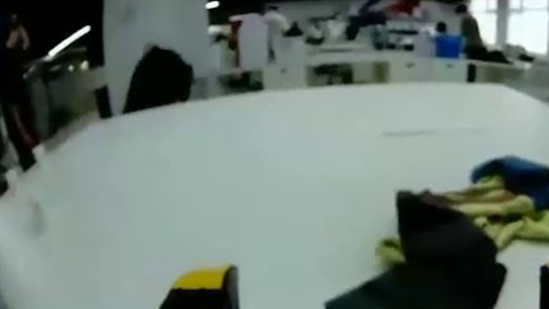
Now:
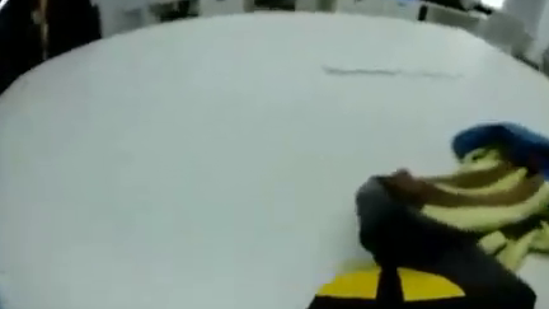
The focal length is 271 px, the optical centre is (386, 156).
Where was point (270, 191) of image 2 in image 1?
[347, 206]
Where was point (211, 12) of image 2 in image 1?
[275, 84]
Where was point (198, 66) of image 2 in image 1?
[284, 132]
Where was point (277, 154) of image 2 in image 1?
[351, 187]
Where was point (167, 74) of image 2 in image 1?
[259, 137]
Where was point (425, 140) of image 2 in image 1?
[450, 176]
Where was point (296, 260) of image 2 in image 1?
[362, 238]
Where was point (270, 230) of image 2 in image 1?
[347, 225]
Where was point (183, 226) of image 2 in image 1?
[292, 224]
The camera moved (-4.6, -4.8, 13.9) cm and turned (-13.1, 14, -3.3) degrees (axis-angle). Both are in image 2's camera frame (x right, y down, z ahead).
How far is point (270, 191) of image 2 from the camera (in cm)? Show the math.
Same point in image 1: (347, 206)
Lens distortion: too large to triangulate
Depth: about 20.7 cm
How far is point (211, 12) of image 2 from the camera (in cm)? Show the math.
Same point in image 1: (275, 84)
Lens distortion: too large to triangulate
Depth: about 152.8 cm
